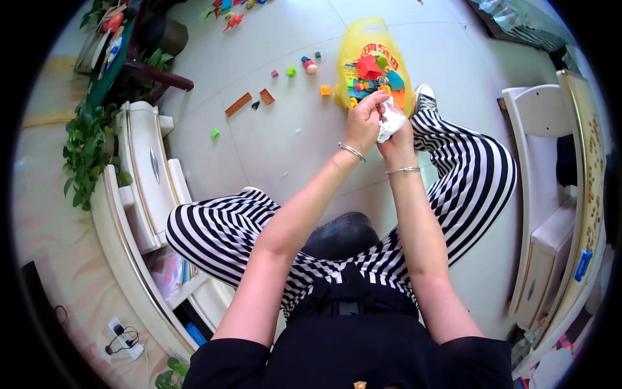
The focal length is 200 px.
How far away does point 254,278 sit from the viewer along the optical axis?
9.57 inches

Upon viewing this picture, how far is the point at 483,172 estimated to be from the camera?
23.4 centimetres

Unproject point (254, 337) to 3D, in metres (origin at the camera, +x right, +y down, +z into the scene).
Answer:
(-0.069, 0.154, 0.174)

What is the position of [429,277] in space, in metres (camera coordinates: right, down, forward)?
(0.188, 0.130, 0.275)

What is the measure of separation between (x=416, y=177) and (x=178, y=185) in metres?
0.829

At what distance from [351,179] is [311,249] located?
0.279 m

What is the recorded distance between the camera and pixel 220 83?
0.667 metres

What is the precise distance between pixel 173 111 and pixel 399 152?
101.1cm

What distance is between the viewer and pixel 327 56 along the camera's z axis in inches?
24.28

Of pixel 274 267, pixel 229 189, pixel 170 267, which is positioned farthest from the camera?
pixel 229 189

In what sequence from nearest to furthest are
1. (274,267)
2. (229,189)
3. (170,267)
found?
(274,267), (170,267), (229,189)

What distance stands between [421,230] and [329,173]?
7.14 inches

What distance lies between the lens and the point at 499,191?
0.703 feet

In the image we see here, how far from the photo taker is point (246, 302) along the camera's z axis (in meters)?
0.209

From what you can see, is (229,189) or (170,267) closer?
(170,267)

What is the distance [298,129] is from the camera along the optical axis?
0.682m

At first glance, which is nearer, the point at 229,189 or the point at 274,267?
the point at 274,267

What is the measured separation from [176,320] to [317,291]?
526 millimetres

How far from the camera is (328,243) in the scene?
527mm

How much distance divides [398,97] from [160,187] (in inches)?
34.41

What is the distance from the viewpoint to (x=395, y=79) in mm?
498

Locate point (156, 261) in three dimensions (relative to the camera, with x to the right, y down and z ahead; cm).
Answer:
(-68.1, 26.5, 60.8)
